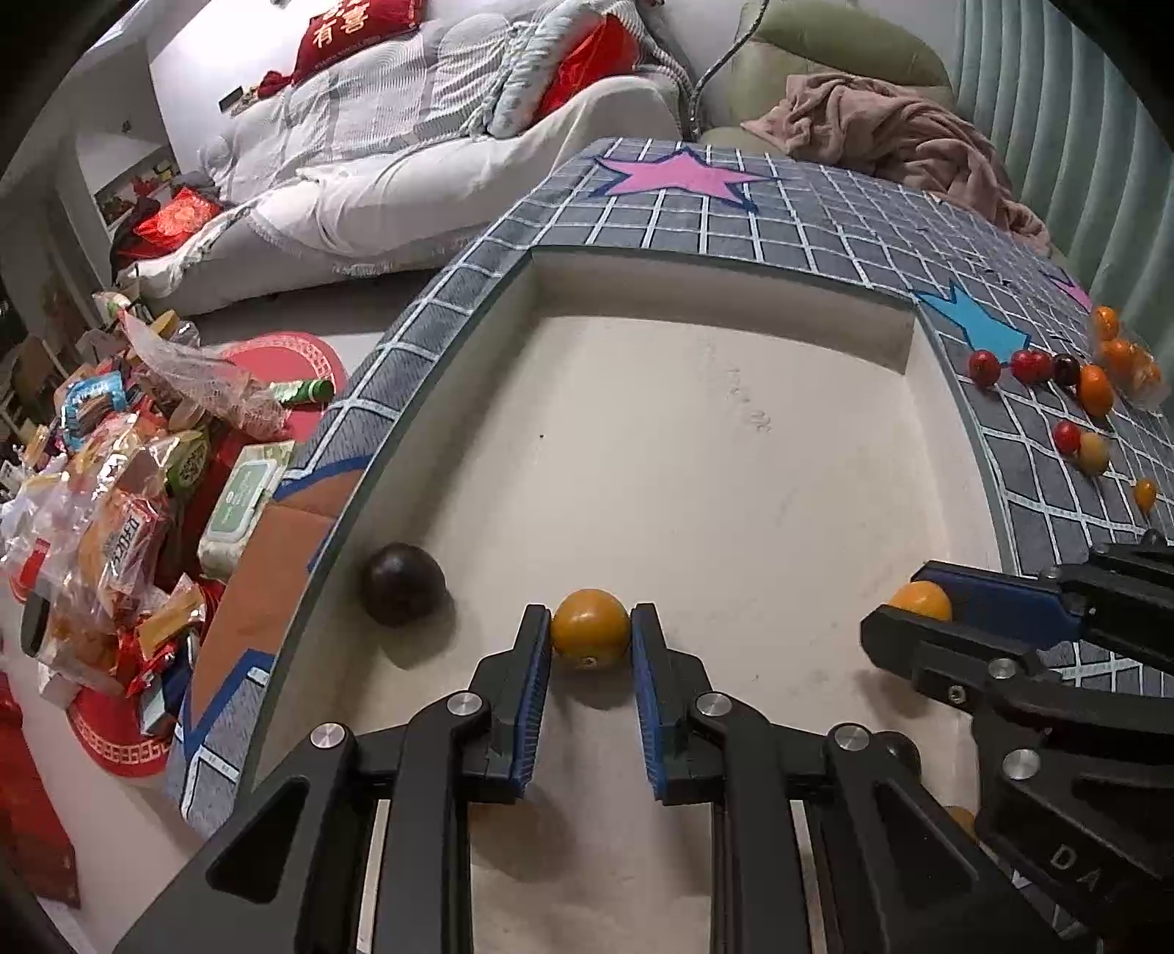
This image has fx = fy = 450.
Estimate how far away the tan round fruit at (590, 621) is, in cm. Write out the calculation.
Real span ≈ 2.1 cm
Endpoints: (590, 589), (590, 668)
Apparent span = 668 − 589 = 79 px
Distance = focal length × real span / apparent span = 450 × 2.1 / 79 = 12.0 cm
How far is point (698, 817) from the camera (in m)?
0.10
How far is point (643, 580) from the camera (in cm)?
13.9
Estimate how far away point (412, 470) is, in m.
0.14
